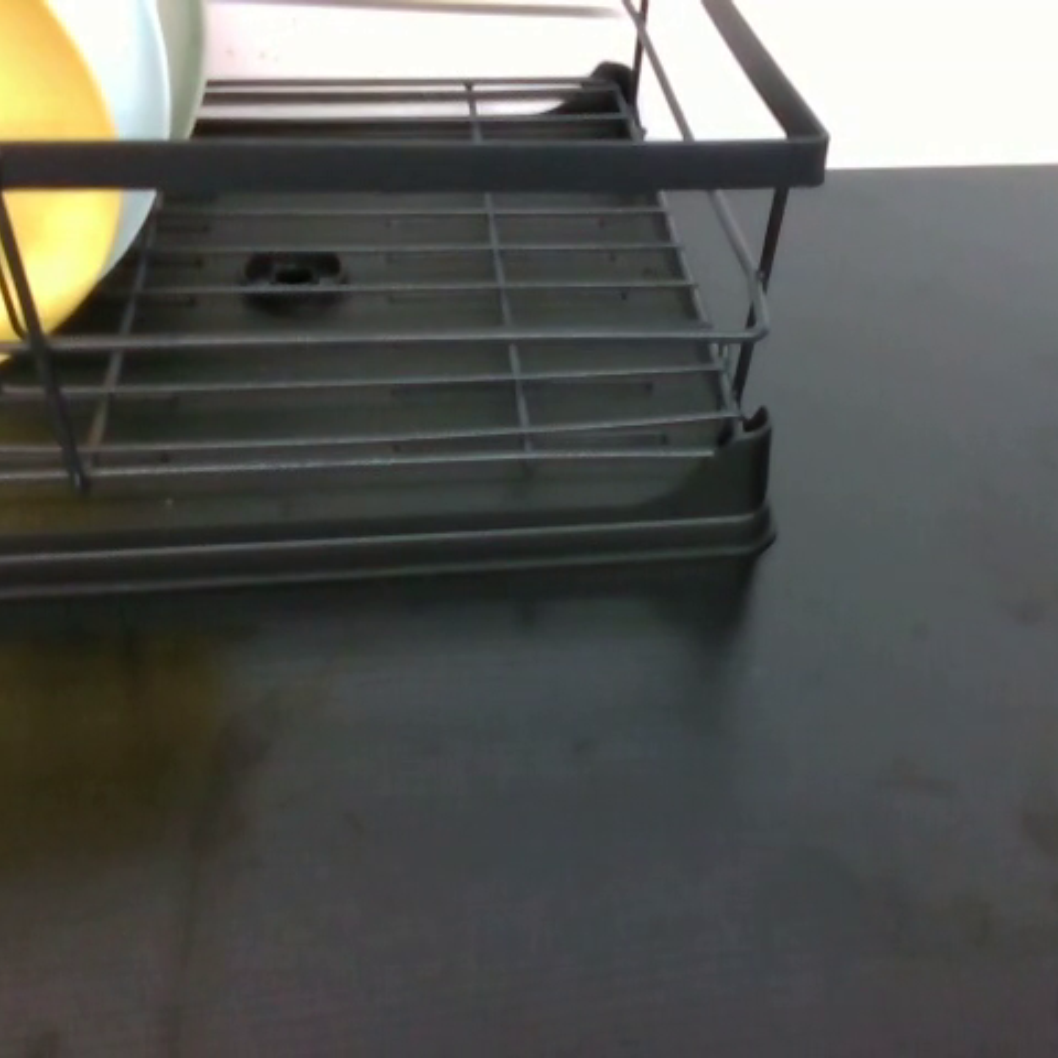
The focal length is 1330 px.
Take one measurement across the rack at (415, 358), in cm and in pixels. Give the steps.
True span ≈ 20.5 cm
Edges: (12, 315), (770, 275)
Apparent span = √((770 - 12)² + (315 - 275)²) = 759 px
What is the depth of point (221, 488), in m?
0.391
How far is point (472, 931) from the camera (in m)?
0.304
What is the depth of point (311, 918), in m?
0.303
